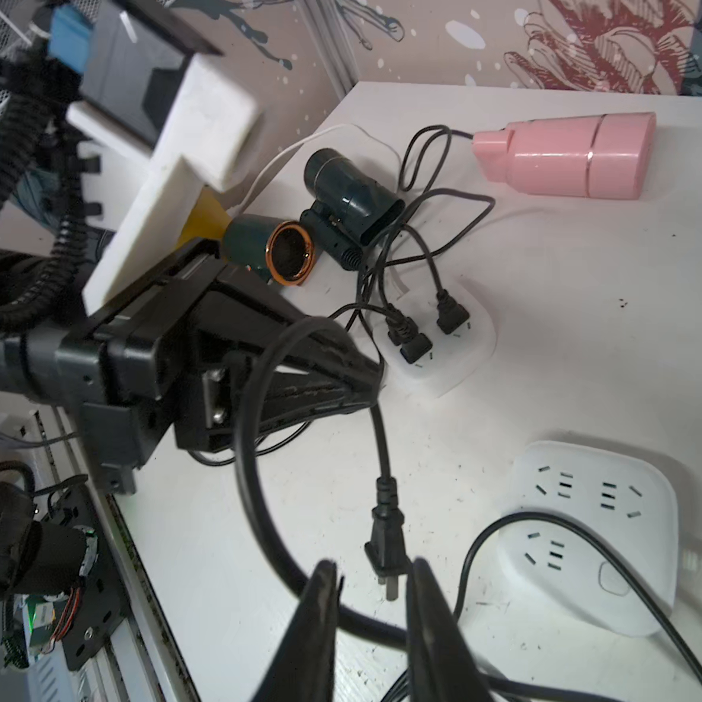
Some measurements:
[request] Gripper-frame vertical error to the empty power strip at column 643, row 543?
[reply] The up/down move of the end effector in its own frame that lines it up with the empty power strip at column 643, row 543 is 0.113 m down.
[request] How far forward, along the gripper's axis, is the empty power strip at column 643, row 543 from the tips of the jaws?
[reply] The empty power strip at column 643, row 543: 0.103 m.
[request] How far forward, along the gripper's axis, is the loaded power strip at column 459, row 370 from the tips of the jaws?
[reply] The loaded power strip at column 459, row 370: 0.242 m.
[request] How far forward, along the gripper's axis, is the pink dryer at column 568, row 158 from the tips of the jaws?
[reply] The pink dryer at column 568, row 158: 0.343 m.
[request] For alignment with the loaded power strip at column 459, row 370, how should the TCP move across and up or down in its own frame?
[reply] To line the gripper up with the loaded power strip at column 459, row 370 in its own frame, it should move 0.075 m to the right and 0.081 m down.
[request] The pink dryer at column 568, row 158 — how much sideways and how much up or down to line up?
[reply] Jog 0.180 m to the right and 0.072 m up.
